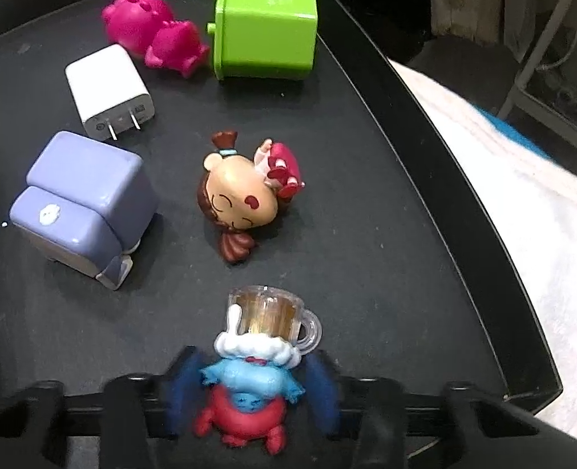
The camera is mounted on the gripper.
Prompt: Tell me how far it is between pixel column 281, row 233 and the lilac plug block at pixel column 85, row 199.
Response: 3.4 inches

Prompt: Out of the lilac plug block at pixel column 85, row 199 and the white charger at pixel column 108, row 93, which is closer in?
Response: the lilac plug block

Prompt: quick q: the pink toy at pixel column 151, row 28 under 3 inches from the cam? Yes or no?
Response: no

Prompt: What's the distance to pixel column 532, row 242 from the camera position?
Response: 7.5 inches

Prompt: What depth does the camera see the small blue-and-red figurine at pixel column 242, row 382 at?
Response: 4.9 inches

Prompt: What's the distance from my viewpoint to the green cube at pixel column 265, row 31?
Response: 7.6 inches

